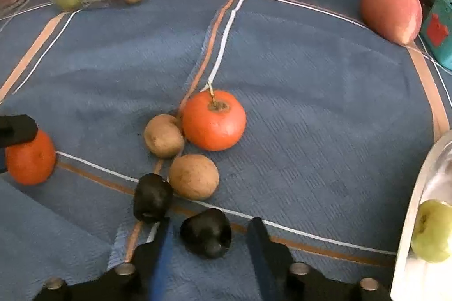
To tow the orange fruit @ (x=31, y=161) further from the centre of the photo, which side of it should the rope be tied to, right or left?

left

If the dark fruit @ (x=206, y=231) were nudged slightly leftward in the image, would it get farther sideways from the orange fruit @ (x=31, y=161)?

no

